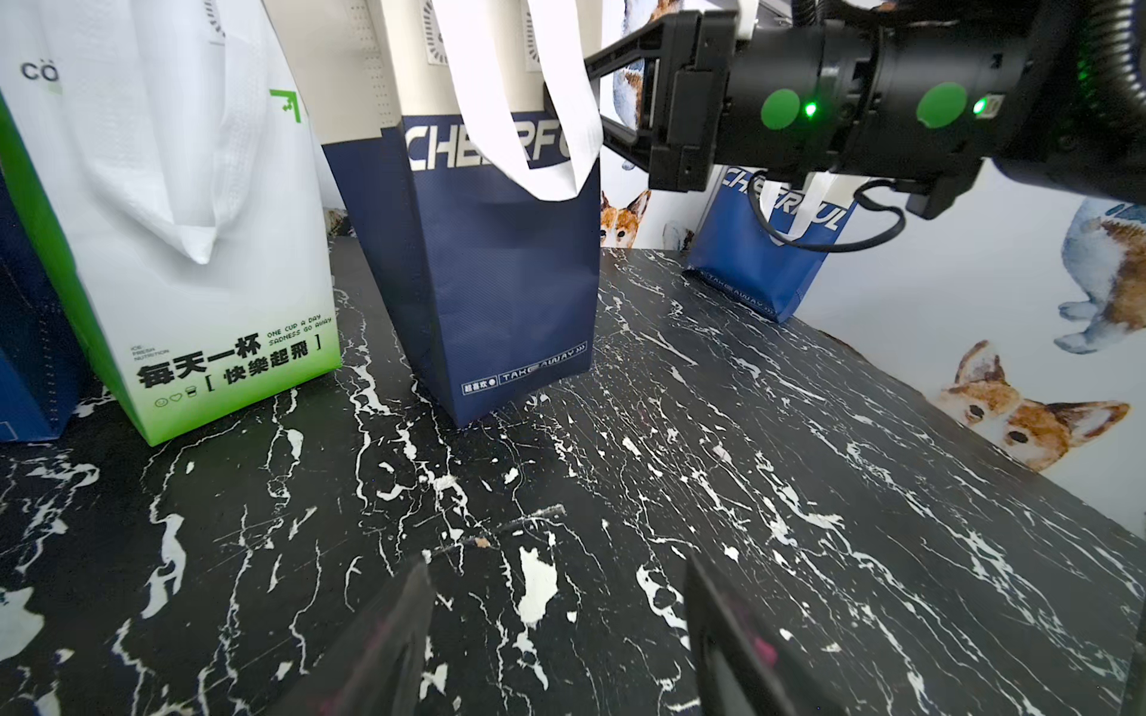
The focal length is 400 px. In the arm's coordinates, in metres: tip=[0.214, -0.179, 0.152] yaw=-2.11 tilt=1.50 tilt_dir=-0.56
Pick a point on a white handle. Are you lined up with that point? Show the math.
White handle: pixel (555, 182)
Where the gripper would land if it went straight down: below the image
Offset right in the image: about -0.016 m
Offset up in the image: about 0.150 m
Image right, in the arm's axes = (cos(yaw), sin(yaw)) = (cos(-2.11), sin(-2.11)) = (-0.513, -0.858)
Image up, in the arm's axes = (-sin(yaw), cos(yaw)) = (0.858, -0.513)
Move = offset right * image right + offset up * image up = -0.016 * (-0.513, -0.858) + 0.150 * (0.858, -0.513) = (0.137, -0.063) m
Goal = tip + move = (0.214, -0.179) + (0.137, -0.063) = (0.351, -0.242) m
Length of the move = sqrt(0.137^2 + (-0.063)^2) = 0.151 m
Lined up (within 0.02 m)? 0.151 >= 0.02, so no
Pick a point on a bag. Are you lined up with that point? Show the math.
Bag: pixel (157, 142)
Where the gripper would land if it went straight down: below the image
Offset right in the image: about -0.191 m
Offset up in the image: about 0.140 m
Image right, in the arm's axes = (cos(yaw), sin(yaw)) = (cos(-2.11), sin(-2.11)) = (-0.513, -0.858)
Image up, in the arm's axes = (-sin(yaw), cos(yaw)) = (0.858, -0.513)
Move = offset right * image right + offset up * image up = -0.191 * (-0.513, -0.858) + 0.140 * (0.858, -0.513) = (0.218, 0.092) m
Goal = tip + move = (0.214, -0.179) + (0.218, 0.092) = (0.432, -0.087) m
Length of the move = sqrt(0.218^2 + 0.092^2) = 0.237 m
Lined up (within 0.02 m)? 0.237 >= 0.02, so no
